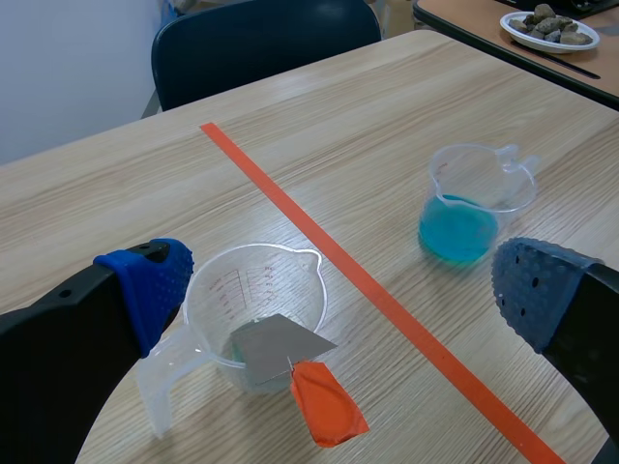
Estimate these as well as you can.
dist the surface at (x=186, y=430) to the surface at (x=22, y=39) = 108.2 cm
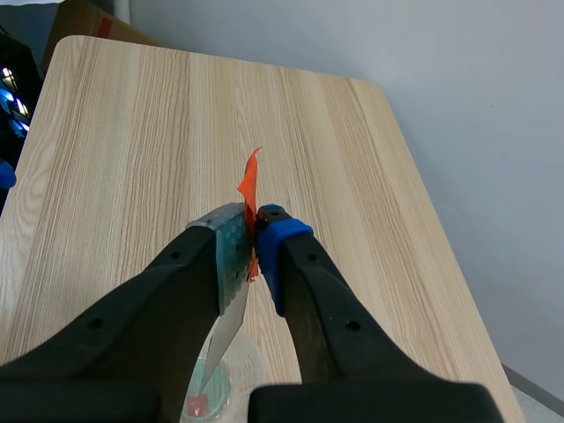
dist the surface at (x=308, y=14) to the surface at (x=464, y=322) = 62.2 cm
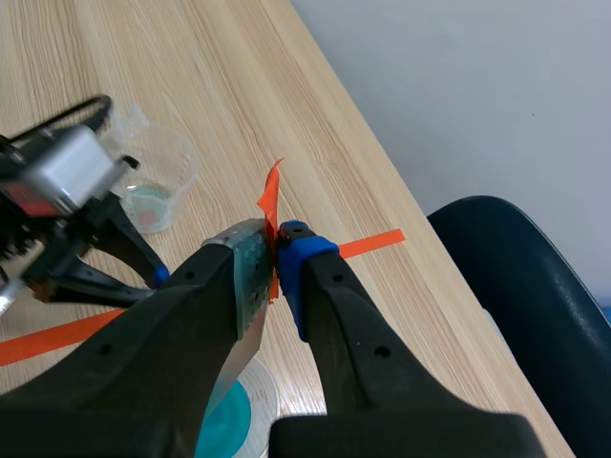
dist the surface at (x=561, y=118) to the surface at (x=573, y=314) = 65.4 cm
